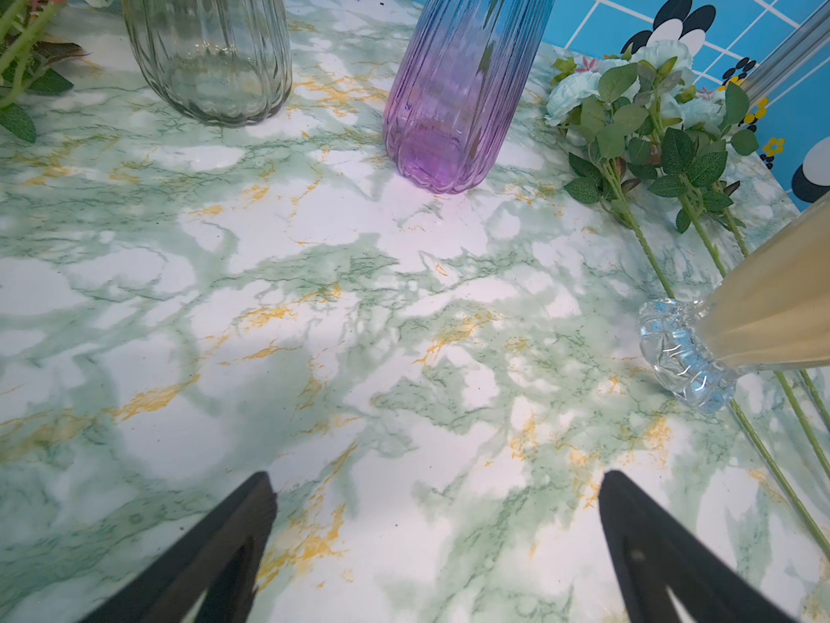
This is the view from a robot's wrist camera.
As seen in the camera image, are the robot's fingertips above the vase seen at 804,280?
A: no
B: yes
A
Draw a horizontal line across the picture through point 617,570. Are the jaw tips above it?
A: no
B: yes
B
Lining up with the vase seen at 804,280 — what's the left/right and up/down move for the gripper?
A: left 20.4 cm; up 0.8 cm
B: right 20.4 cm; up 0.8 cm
B
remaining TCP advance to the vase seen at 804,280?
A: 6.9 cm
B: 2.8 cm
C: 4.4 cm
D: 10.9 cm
D
